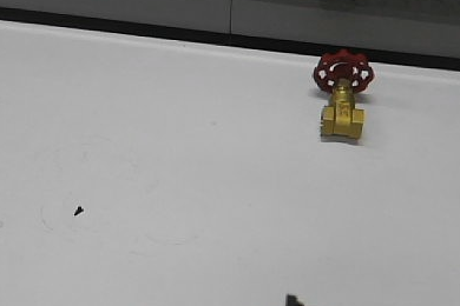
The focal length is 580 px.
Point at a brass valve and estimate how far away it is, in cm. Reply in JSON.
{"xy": [343, 74], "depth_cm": 49.9}
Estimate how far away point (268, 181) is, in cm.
44.6
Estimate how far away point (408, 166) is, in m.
0.471
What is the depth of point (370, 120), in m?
0.506
